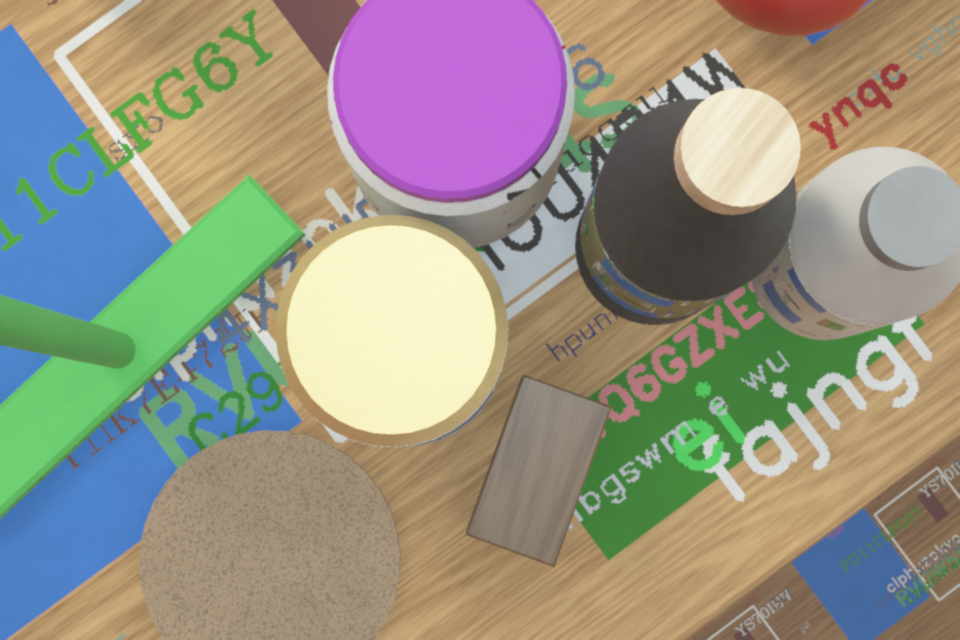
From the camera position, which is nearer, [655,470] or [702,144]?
[702,144]

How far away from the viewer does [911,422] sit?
26.99 inches

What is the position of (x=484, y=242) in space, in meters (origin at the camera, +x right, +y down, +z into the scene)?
(0.002, -0.029, 0.674)

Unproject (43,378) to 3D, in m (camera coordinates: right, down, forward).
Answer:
(-0.161, 0.022, 0.675)

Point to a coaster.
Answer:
[269,544]

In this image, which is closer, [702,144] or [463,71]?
[702,144]

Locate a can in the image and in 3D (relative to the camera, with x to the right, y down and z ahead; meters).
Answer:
(392, 331), at (-0.028, 0.004, 0.578)

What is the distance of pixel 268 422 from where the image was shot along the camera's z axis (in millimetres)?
686

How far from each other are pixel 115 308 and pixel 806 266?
257 mm

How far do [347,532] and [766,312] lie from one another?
0.177 meters

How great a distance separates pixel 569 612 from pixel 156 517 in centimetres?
15.8

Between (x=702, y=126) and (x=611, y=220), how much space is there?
0.292 ft

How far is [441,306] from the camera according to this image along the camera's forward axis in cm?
57.8

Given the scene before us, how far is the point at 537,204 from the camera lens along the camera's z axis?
660 mm

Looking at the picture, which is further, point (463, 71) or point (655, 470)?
point (655, 470)

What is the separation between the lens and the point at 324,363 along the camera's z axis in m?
0.577

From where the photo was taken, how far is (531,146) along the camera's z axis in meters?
0.564

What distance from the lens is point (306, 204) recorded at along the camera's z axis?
0.691 m

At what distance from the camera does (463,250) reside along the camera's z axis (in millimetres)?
581
